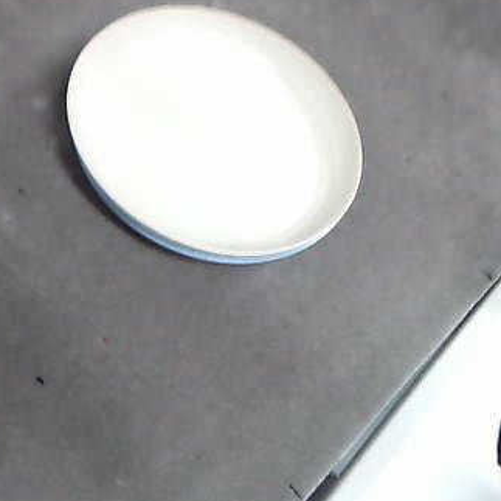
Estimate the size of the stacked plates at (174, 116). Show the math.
Physical size ≈ 20.7 cm
Opposite edges: (74, 66), (350, 204)
Size in pixels = √((350 - 74)² + (204 - 66)²) = 309 px
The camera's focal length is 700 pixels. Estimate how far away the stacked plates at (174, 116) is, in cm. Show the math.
Distance = focal length × physical size / size in pixels = 700 × 20.7 / 309 = 46.9 cm
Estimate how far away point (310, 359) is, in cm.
45.3
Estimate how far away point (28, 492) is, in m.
0.37
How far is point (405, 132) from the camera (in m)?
0.56
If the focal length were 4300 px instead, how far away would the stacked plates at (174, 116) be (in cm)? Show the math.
Distance = focal length × physical size / size in pixels = 4300 × 20.7 / 309 = 288.1 cm
